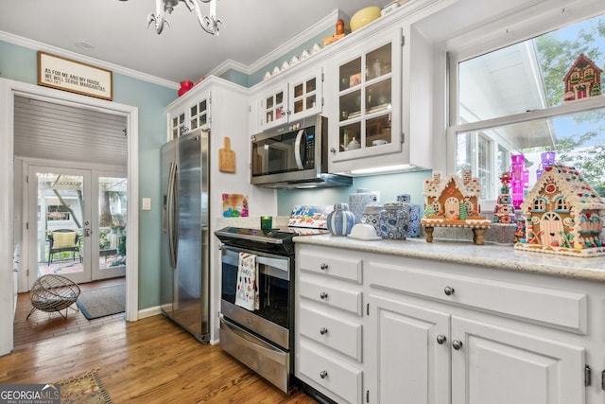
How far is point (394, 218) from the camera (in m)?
1.606
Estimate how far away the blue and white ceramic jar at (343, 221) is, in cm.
182.0
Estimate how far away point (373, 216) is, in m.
1.722
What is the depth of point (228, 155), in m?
2.496
